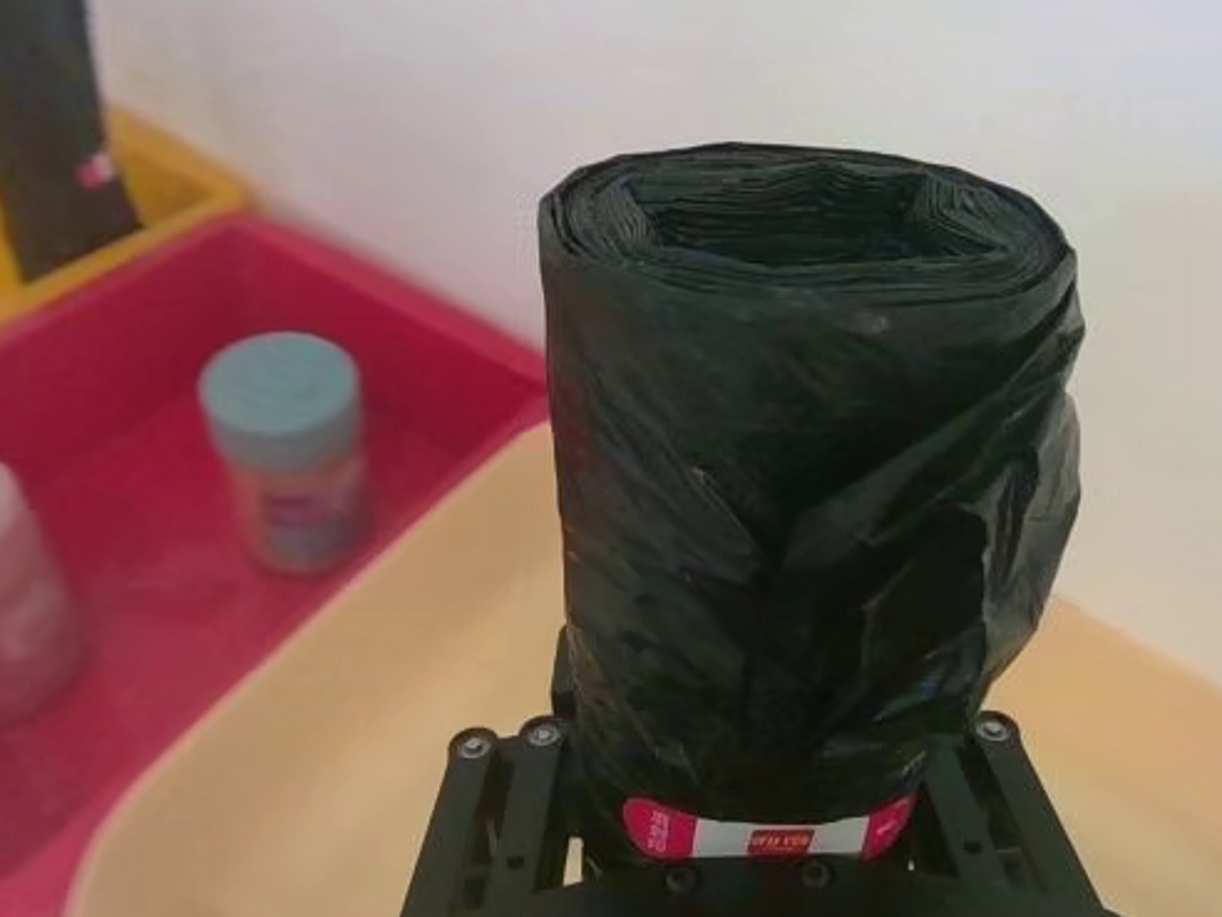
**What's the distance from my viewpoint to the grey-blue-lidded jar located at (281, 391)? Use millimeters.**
318 millimeters.

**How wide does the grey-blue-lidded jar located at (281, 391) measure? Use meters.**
0.043 meters.

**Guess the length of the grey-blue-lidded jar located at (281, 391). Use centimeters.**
8.9 centimeters.

